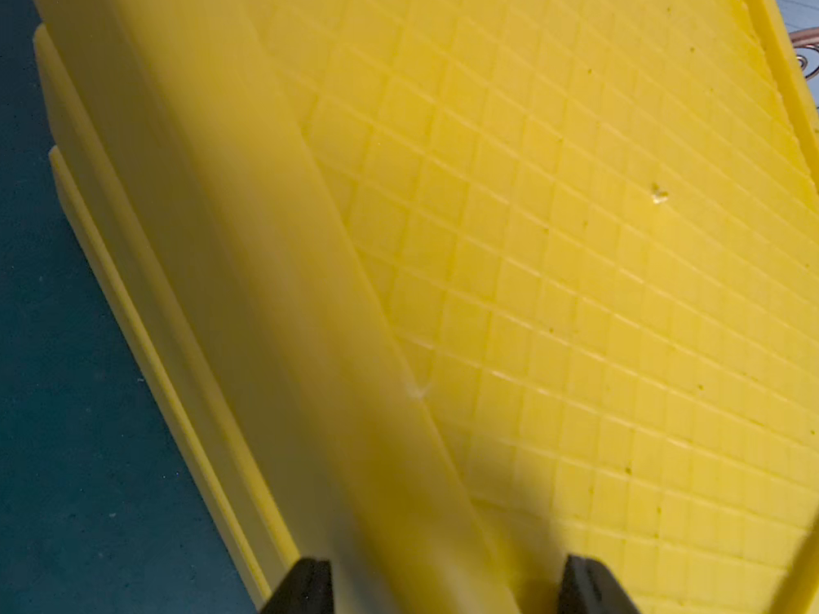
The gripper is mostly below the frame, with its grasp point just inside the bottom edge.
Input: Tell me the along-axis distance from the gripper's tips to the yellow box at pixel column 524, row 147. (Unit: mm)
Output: 42 millimetres
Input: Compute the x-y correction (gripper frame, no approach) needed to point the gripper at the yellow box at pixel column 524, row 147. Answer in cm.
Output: Right 1.3 centimetres, up 6.2 centimetres
